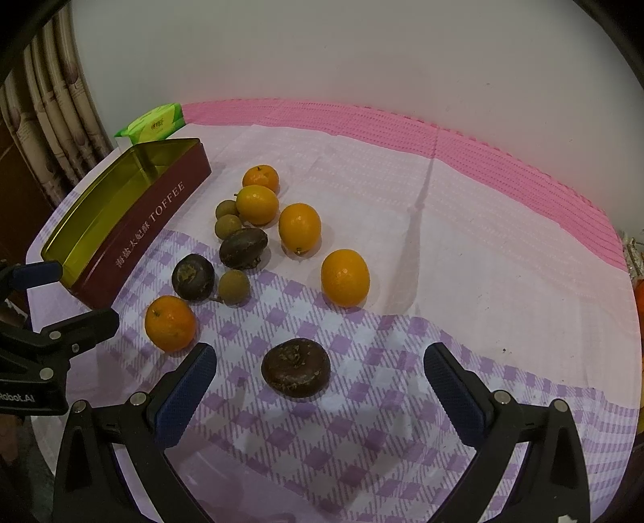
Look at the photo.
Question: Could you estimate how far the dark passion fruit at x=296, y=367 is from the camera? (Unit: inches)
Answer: From where the picture was taken, the dark passion fruit at x=296, y=367 is about 5.2 inches away.

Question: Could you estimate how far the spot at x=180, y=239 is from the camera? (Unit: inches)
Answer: From where the picture was taken, the spot at x=180, y=239 is about 8.6 inches away.

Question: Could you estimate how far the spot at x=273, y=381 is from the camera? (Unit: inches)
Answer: From where the picture was taken, the spot at x=273, y=381 is about 5.1 inches away.

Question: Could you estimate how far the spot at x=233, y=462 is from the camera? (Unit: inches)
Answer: From where the picture was taken, the spot at x=233, y=462 is about 4.6 inches away.

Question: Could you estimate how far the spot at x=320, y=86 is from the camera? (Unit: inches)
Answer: From where the picture was taken, the spot at x=320, y=86 is about 15.3 inches away.

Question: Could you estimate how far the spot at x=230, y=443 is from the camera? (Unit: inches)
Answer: From where the picture was taken, the spot at x=230, y=443 is about 4.9 inches away.

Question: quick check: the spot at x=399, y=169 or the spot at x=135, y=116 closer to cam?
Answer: Weighing the spot at x=399, y=169 against the spot at x=135, y=116 for camera distance, the nearer is the spot at x=399, y=169.

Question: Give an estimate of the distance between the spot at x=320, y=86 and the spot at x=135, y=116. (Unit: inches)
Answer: From the spot at x=320, y=86 to the spot at x=135, y=116 it is 29.6 inches.

